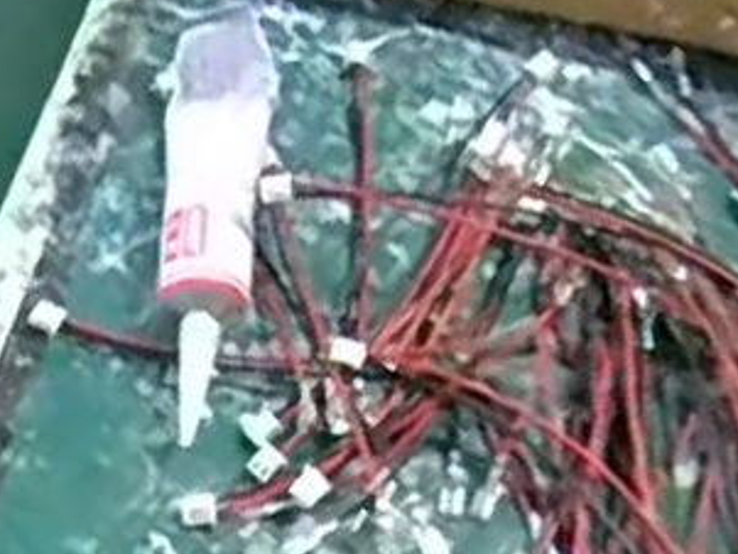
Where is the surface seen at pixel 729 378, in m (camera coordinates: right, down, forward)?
(0.095, 0.027, 0.423)

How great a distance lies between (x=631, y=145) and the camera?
18.61 inches

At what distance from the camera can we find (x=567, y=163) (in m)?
0.46

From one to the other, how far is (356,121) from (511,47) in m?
0.06

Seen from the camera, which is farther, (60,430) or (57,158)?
(57,158)

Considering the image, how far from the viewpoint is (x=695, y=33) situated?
1.622 feet

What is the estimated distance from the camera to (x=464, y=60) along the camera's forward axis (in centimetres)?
48.8

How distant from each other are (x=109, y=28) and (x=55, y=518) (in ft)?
0.57

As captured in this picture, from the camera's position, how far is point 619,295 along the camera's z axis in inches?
16.71

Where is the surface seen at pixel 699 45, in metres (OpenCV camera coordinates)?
(0.103, -0.074, 0.501)

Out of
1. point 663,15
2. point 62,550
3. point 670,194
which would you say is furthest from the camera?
point 663,15

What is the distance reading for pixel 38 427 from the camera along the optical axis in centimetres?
39.1

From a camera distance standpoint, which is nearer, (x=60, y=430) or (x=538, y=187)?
(x=60, y=430)

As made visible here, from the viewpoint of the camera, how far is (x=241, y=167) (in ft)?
1.48

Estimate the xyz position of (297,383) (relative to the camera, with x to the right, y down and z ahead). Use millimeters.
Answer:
(-19, 28, 400)

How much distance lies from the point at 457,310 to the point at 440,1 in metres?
0.12

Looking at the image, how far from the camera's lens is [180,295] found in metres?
0.40

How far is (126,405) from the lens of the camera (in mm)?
400

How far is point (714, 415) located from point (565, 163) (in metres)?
0.09

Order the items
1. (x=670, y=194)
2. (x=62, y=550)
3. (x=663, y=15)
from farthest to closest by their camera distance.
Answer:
(x=663, y=15)
(x=670, y=194)
(x=62, y=550)

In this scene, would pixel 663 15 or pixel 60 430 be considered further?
pixel 663 15

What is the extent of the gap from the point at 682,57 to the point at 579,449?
15.8 centimetres

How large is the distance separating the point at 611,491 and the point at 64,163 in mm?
182
